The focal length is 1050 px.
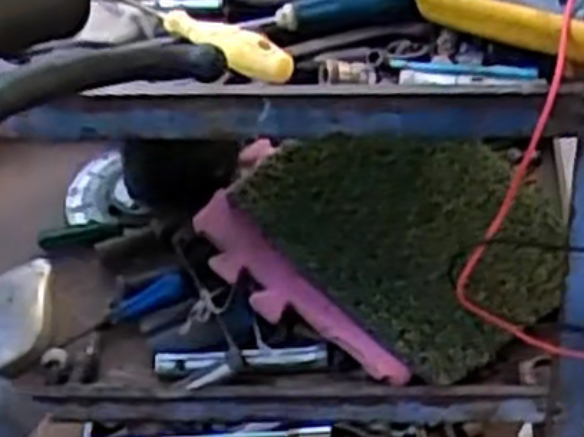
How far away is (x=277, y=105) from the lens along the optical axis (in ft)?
2.172

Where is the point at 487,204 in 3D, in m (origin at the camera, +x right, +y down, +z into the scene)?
(0.178, -0.013, 0.943)

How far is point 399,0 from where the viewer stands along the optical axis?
0.727 meters

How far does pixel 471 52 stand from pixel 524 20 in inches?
2.53

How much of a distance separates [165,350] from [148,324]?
4.7 centimetres

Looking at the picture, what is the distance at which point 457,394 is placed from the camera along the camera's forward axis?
0.838 m

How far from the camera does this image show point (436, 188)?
948mm

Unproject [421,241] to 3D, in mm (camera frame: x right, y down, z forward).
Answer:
(114, 20, 917)

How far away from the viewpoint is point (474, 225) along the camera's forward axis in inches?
36.56

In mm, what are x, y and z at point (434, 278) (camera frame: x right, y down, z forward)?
(122, 52, 890)

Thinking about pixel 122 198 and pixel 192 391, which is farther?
pixel 122 198

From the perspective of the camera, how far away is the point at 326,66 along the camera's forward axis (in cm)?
68.2

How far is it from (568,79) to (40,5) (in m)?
0.348

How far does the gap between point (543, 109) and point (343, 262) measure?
0.325 meters

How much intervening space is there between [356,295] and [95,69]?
0.548 m

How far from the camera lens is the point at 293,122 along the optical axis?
0.673 meters

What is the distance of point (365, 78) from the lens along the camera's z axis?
0.691 m

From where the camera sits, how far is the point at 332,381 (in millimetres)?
881

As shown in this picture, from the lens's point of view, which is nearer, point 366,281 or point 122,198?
point 366,281

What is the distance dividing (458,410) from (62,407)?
12.58 inches
